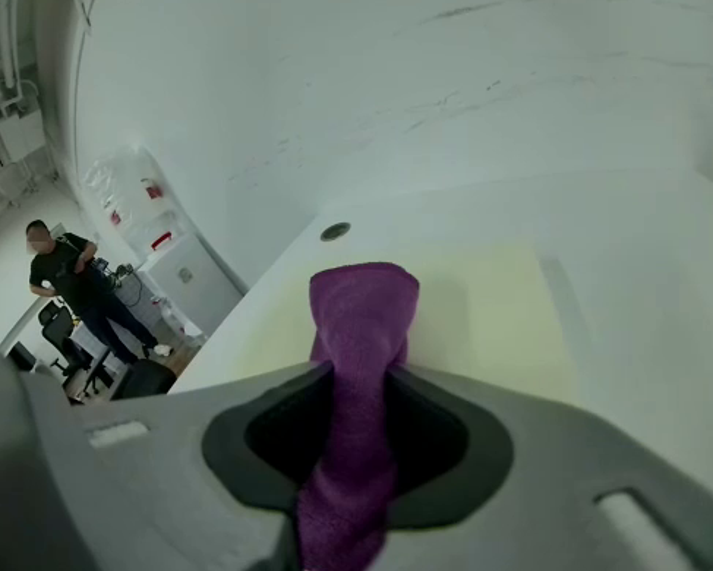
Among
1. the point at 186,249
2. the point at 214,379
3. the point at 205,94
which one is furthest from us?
the point at 186,249

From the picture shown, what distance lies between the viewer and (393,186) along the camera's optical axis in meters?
0.44

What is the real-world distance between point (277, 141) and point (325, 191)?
0.575 ft

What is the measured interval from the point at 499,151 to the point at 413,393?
0.43 meters

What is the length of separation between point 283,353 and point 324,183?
1.330 feet

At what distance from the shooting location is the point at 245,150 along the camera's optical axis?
494 mm

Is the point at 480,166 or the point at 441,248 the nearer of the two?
the point at 441,248

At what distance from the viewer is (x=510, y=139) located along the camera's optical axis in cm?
29.1

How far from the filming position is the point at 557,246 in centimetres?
20.7

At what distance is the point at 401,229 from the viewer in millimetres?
359

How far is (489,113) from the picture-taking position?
274mm

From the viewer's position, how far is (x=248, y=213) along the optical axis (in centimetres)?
67.0

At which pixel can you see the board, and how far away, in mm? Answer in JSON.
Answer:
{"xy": [505, 311], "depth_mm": 191}

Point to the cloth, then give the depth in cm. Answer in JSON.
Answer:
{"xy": [357, 369], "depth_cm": 9.9}

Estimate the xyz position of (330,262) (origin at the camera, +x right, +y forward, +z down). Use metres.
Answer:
(-0.045, 0.368, -0.038)

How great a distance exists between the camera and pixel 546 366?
141mm

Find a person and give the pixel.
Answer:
[73,270]

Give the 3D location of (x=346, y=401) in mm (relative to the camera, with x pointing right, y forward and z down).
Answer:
(-5, 97, 54)

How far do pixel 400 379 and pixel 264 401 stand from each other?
5.4 centimetres

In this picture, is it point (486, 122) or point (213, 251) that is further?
point (213, 251)
